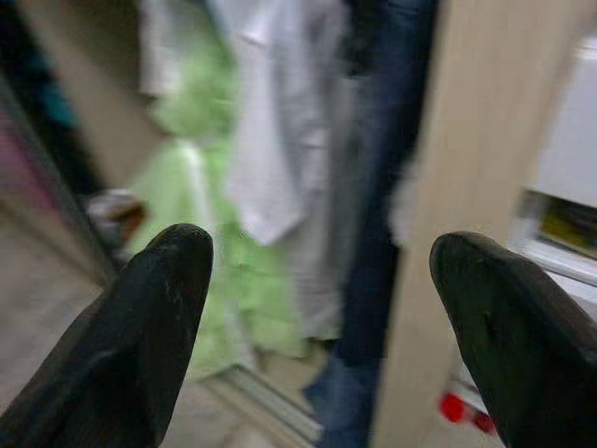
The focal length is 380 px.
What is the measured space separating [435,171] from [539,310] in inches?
4.56

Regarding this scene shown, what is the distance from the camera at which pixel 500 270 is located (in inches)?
2.74

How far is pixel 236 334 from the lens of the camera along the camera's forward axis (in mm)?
634

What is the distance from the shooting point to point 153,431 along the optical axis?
65 millimetres

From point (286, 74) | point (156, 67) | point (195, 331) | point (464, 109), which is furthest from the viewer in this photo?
point (156, 67)

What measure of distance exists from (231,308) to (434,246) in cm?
53.6

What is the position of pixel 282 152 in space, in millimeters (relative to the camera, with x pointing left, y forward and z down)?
(16, 329, -61)

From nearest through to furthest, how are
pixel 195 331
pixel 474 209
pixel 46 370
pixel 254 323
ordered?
pixel 46 370
pixel 195 331
pixel 474 209
pixel 254 323

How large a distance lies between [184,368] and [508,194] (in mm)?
146

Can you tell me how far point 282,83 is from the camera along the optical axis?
299mm

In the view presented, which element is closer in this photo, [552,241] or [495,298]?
[495,298]

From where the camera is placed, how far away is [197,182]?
48.3cm

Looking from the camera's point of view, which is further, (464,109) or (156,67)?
(156,67)

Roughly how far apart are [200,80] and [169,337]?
16.62 inches

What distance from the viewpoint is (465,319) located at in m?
0.083

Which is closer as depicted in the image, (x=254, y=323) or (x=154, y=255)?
(x=154, y=255)

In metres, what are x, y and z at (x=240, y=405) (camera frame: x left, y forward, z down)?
(0.118, 0.736, 0.358)

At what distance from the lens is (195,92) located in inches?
17.51

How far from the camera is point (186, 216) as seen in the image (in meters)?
0.509

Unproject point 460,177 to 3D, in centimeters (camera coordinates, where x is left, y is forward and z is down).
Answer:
(-7.0, 16.5, -2.0)

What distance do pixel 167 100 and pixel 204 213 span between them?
146 millimetres

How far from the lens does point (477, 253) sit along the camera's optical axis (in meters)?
0.079
